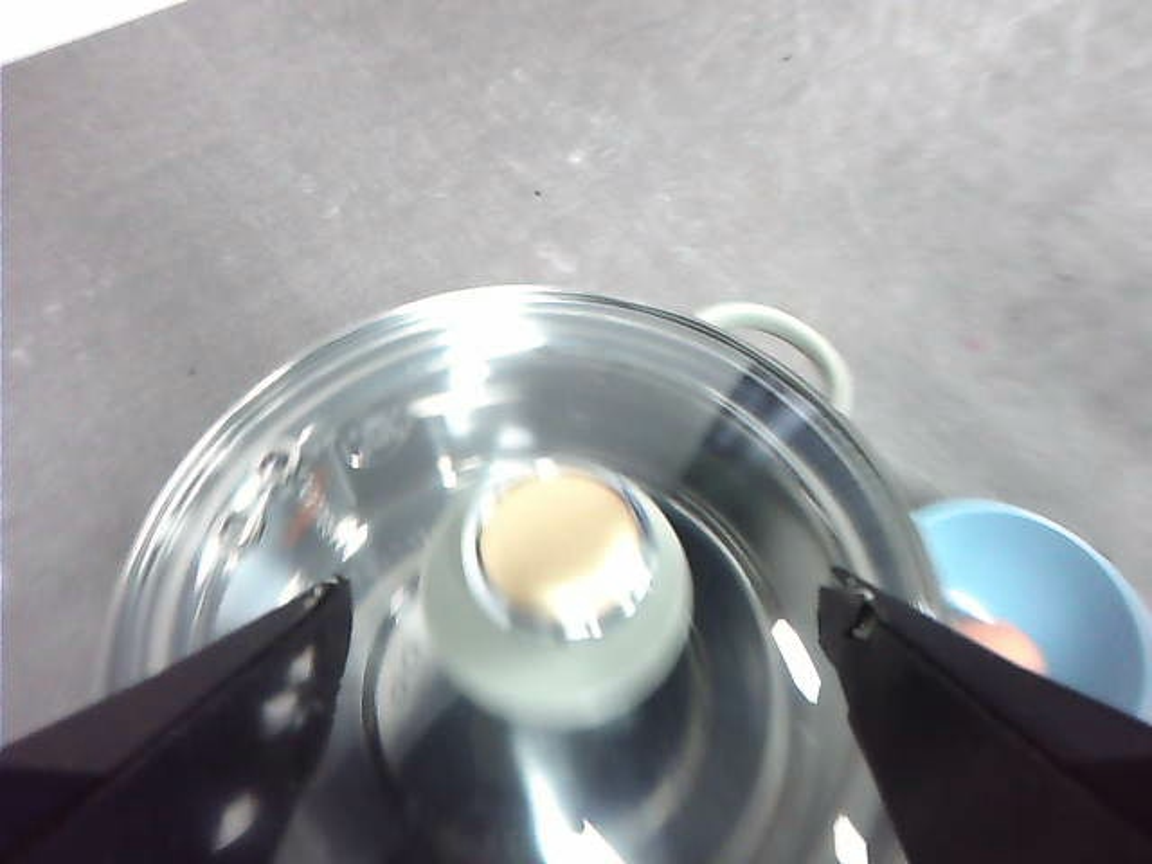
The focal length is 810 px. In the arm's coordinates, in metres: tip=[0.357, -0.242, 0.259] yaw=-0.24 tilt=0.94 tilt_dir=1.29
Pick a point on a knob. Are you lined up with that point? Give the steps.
Knob: pixel (558, 589)
Where the gripper would land, going straight down: (574, 724)
Error right in the picture ≈ -0.004 m
Error up in the picture ≈ 0.023 m
Picture right, in the arm's axes = (cos(yaw), sin(yaw)) = (cos(-0.24), sin(-0.24)) = (0.971, -0.238)
Picture up, in the arm's axes = (-sin(yaw), cos(yaw)) = (0.238, 0.971)
Move = error right · picture right + error up · picture up = -0.004 · (0.971, -0.238) + 0.023 · (0.238, 0.971) = (0.002, 0.023) m
New position = tip + move = (0.357, -0.242) + (0.002, 0.023) = (0.359, -0.219) m
Distance to move = √(0.002² + 0.023²) = 0.023 m
Lined up (within 0.02 m)? 0.023 ≥ 0.02, so no
